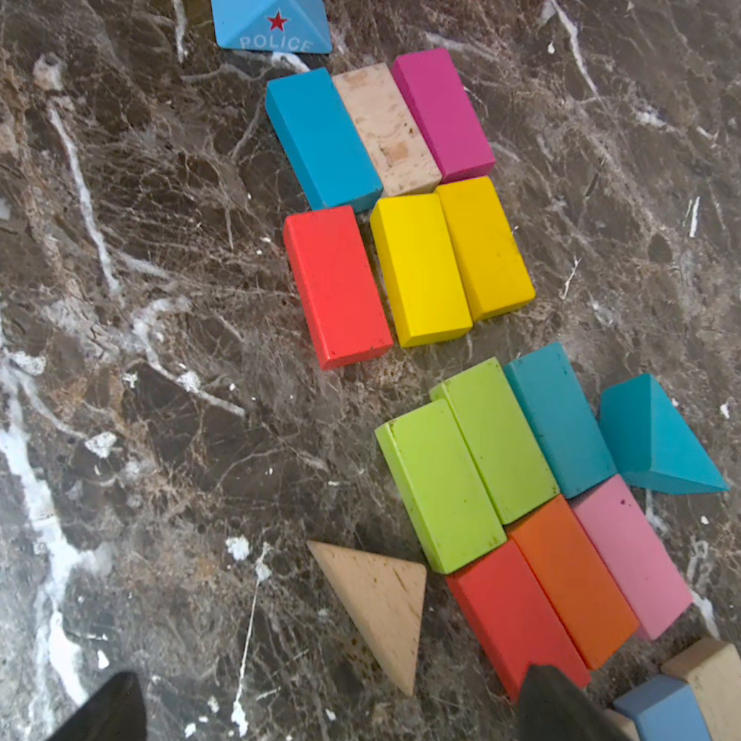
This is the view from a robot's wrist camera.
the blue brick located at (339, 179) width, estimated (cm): 3.2
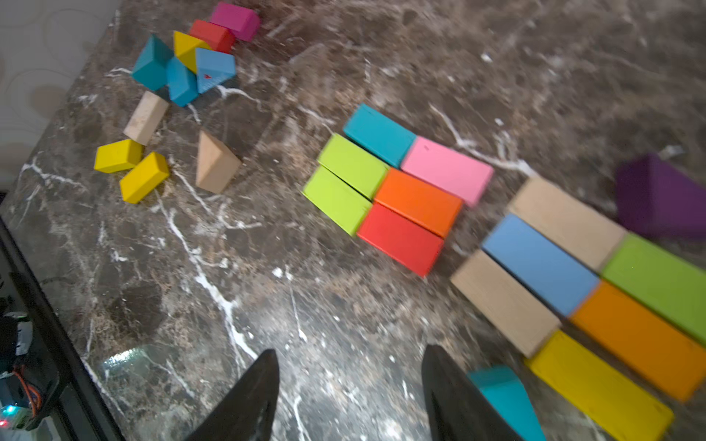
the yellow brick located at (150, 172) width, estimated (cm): 3.3
